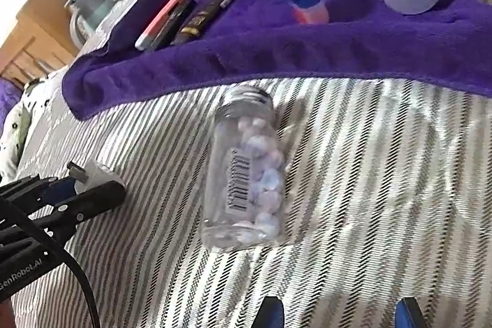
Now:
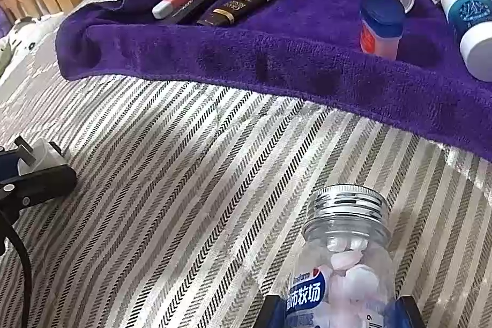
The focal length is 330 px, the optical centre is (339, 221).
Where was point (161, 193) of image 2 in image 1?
[165, 182]
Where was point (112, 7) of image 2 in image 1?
[101, 53]
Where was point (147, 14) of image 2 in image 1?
[132, 49]
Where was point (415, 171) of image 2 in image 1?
[353, 108]
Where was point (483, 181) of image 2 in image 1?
[417, 100]
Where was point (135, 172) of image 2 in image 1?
[145, 173]
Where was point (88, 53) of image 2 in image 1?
[92, 95]
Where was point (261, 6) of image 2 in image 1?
[220, 14]
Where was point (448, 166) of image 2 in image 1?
[383, 96]
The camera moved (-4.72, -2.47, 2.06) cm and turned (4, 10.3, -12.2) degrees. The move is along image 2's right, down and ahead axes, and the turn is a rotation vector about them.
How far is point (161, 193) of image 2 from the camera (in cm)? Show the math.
In image 1: (165, 182)
Lens distortion: too large to triangulate
Depth by eye ~ 14.7 cm
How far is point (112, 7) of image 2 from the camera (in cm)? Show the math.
In image 1: (101, 53)
Lens distortion: too large to triangulate
Depth by eye ~ 17.8 cm
